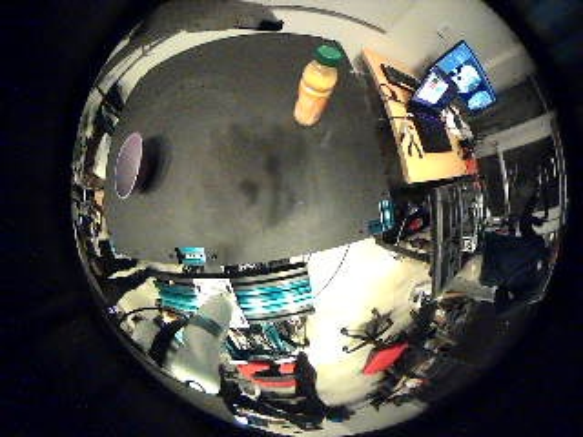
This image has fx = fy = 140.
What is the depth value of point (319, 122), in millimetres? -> 368 mm.
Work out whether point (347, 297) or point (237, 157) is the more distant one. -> Point (347, 297).
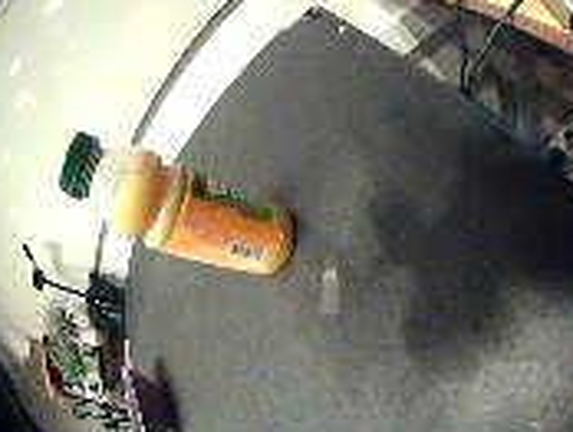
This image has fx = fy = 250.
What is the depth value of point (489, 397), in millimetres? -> 96 mm.
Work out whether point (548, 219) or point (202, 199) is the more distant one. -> Point (202, 199).
